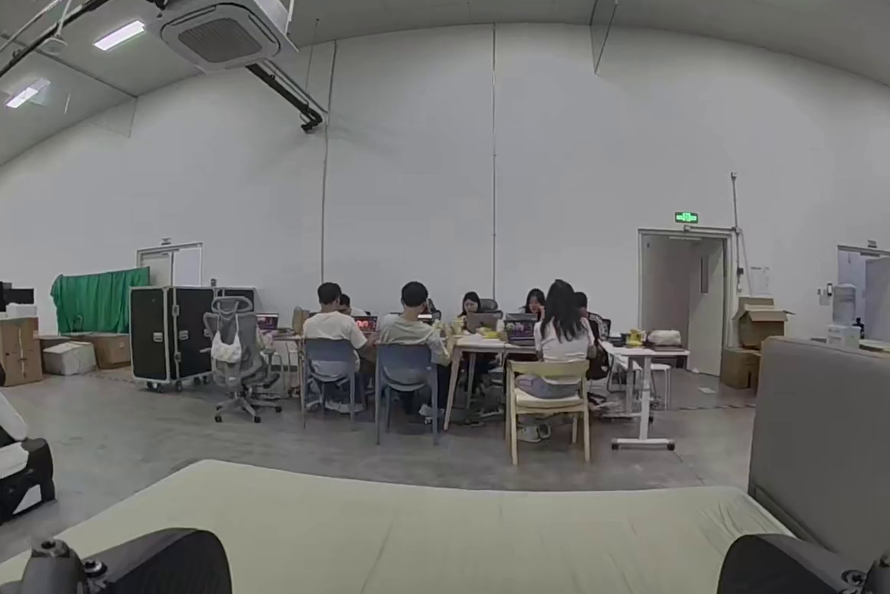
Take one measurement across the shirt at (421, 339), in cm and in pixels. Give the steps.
True span ≈ 53.2 cm
Edge pixels: (379, 325), (447, 348)
Apparent span = sqrt((447 - 379)^2 + (348 - 325)^2) = 72 px
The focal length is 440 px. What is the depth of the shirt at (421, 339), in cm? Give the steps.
Distance from the camera = focal length * true span / apparent span = 440 * 53.2 / 72 = 325.1 cm
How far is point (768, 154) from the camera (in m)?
5.582
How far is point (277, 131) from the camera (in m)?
6.221
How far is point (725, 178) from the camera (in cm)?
568.4
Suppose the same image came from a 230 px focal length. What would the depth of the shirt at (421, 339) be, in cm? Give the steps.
Distance from the camera = focal length * true span / apparent span = 230 * 53.2 / 72 = 169.9 cm
